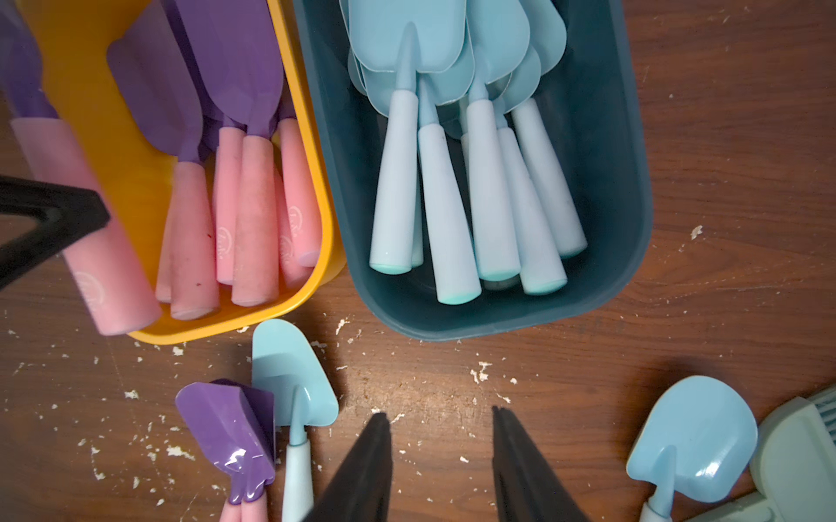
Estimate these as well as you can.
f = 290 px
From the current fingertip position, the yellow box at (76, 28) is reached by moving 24.5 centimeters left, 13.3 centimeters up and 18.6 centimeters forward.
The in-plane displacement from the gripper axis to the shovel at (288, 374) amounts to 11.3 centimeters left and 9.9 centimeters down.
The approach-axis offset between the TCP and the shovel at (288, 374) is 11.5 centimeters.
